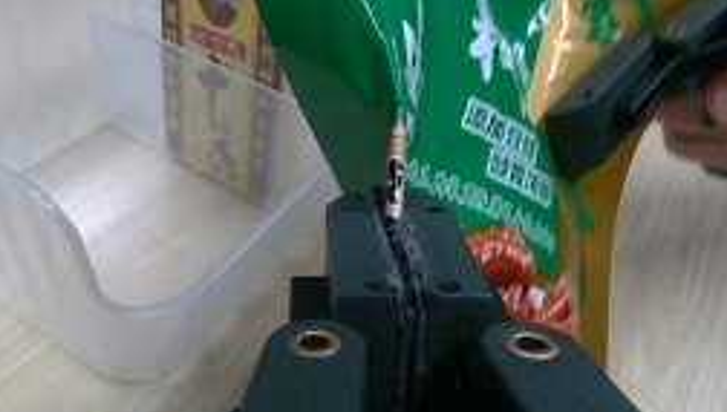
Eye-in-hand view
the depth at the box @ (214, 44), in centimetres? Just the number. 25.7
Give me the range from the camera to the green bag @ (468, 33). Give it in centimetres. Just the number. 15.1
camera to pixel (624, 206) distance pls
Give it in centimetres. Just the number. 34.3
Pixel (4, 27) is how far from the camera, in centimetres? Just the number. 24.4
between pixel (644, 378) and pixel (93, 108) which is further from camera pixel (93, 108)
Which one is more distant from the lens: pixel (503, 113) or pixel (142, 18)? pixel (142, 18)
